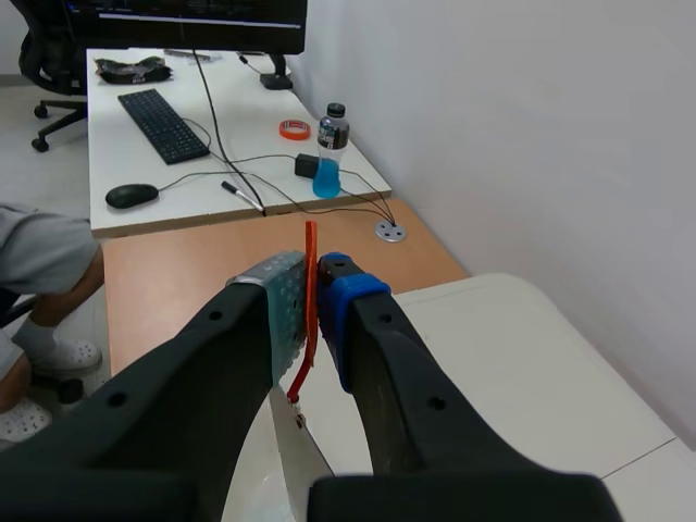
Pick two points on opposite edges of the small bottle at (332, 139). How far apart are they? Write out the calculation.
True size ~ 23.3 cm
Edge pixels: (327, 198), (336, 103)
Size in the image = sqrt((336 - 327)**2 + (198 - 103)**2) = 95 px
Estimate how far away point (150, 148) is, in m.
1.10
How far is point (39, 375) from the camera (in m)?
1.33
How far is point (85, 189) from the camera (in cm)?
210.3
